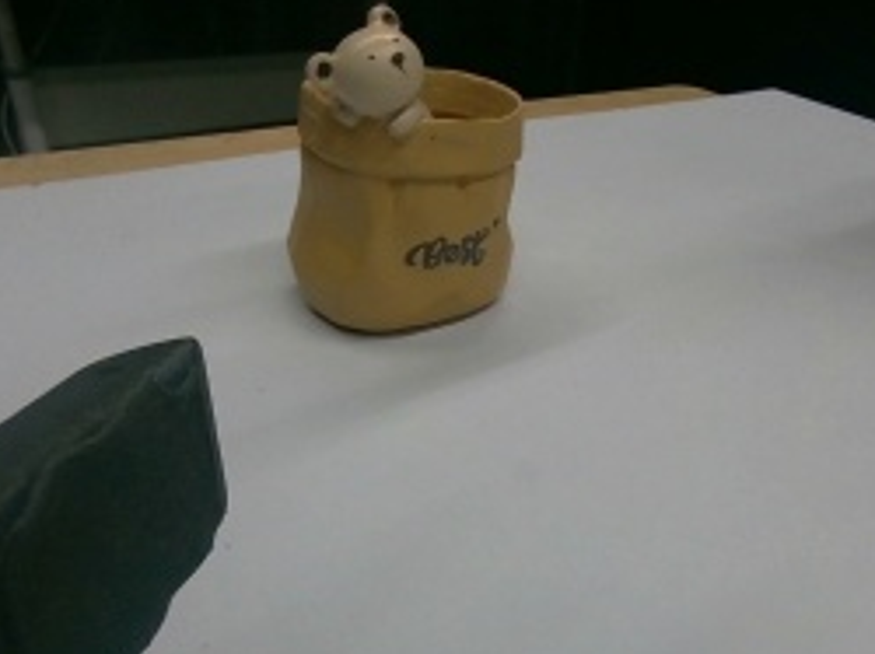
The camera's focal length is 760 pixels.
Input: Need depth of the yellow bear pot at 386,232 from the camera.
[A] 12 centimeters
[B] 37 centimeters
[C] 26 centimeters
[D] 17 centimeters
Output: C
